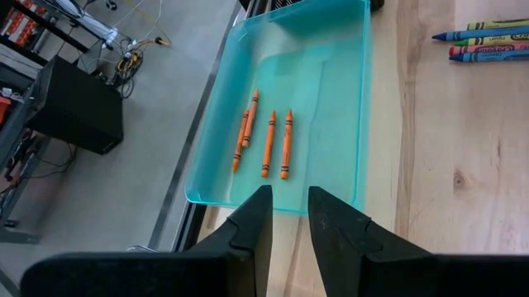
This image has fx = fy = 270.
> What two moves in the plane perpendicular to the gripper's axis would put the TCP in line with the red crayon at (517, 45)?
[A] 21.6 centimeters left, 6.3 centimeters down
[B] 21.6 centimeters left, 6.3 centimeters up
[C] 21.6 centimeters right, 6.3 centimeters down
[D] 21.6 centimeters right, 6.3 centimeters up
D
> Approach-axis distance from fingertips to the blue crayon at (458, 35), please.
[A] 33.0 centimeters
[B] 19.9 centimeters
B
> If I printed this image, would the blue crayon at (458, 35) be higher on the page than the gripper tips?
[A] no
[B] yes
B
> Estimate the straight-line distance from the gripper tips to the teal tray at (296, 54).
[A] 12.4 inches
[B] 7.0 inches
A
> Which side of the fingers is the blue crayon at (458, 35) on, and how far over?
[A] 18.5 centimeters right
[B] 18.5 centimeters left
A
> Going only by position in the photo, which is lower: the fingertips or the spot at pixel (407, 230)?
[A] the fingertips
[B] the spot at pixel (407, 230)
B
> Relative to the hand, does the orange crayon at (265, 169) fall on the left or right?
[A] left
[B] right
A
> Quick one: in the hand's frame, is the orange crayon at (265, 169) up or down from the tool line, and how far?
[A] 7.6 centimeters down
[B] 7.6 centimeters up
A
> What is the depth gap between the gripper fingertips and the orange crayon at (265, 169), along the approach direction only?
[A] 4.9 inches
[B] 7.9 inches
B
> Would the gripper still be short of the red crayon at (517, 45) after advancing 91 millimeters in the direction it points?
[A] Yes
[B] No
A
